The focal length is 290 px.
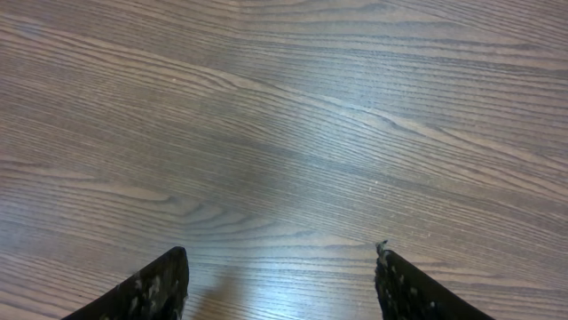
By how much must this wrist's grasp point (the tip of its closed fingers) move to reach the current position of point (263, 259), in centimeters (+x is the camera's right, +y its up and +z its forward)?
(-2.7, -9.2, 27.3)

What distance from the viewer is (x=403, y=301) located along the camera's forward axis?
7.5 centimetres

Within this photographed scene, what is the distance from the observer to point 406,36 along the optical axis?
337 millimetres

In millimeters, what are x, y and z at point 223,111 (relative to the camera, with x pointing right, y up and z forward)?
(-74, 58, 346)

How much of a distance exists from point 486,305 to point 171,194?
17.15 inches

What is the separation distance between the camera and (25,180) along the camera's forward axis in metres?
0.35

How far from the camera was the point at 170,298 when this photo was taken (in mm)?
83

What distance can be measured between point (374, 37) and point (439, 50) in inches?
3.15

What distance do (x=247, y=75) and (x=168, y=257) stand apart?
0.29 meters

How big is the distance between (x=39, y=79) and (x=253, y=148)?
26.7 cm

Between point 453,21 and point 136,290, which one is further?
point 453,21

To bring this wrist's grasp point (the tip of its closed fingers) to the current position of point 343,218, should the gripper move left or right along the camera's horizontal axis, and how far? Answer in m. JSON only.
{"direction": "right", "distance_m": 0.075}

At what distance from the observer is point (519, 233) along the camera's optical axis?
14.44 inches

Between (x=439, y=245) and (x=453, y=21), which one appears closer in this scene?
(x=453, y=21)

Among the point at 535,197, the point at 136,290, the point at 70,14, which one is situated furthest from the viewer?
the point at 535,197

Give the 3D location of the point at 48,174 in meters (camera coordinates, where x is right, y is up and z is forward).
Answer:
(-0.293, -0.018, 0.353)

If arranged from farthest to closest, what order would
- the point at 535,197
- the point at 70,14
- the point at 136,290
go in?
the point at 535,197 → the point at 70,14 → the point at 136,290

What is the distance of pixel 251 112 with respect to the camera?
34.6 cm

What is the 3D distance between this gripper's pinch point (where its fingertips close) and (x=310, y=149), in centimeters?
26.3

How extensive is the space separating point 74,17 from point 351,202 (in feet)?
1.29

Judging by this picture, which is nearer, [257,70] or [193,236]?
[257,70]

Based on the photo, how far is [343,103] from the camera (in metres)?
0.35

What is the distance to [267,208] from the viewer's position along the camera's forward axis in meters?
0.36

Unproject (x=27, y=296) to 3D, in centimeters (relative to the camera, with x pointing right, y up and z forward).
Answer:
(-33.5, -17.7, 37.2)

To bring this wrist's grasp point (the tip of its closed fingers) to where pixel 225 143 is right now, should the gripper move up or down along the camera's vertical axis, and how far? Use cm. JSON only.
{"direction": "up", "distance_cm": 5.4}

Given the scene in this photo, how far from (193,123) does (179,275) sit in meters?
0.28

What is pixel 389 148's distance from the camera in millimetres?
353
